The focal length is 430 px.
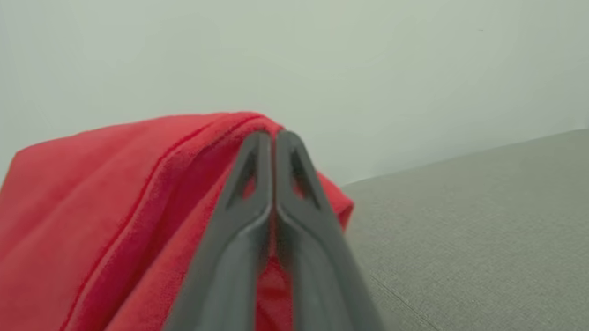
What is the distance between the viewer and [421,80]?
3.423 ft

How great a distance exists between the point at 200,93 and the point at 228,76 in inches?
2.42

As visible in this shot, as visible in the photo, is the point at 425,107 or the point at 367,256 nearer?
the point at 367,256

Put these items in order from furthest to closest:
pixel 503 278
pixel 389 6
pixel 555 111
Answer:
1. pixel 555 111
2. pixel 389 6
3. pixel 503 278

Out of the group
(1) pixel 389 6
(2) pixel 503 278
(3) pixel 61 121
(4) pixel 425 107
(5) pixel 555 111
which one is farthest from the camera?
(5) pixel 555 111

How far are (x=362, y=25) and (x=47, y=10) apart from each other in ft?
1.93

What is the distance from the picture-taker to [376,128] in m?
1.03

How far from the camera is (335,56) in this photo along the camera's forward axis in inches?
34.44

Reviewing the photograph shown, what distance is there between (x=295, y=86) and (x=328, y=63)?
0.09m

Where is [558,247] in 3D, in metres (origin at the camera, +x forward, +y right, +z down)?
(0.574, 0.333, 0.103)

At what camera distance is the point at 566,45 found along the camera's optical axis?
4.188 ft

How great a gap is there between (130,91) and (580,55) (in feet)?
4.36

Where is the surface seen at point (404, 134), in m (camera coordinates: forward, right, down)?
(1.096, 0.275, -0.081)

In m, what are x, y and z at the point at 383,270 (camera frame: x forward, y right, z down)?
(0.538, 0.107, 0.125)

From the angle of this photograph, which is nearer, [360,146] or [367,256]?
[367,256]

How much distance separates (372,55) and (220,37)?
358 millimetres

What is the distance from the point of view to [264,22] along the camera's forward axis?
75.7cm

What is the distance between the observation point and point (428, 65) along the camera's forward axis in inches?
40.59

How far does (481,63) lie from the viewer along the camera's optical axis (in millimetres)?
1130

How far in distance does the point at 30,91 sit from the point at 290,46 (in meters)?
0.46

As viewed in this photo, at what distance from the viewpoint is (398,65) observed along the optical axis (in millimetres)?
978

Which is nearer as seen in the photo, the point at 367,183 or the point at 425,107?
the point at 367,183

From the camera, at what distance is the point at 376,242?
1.892 feet
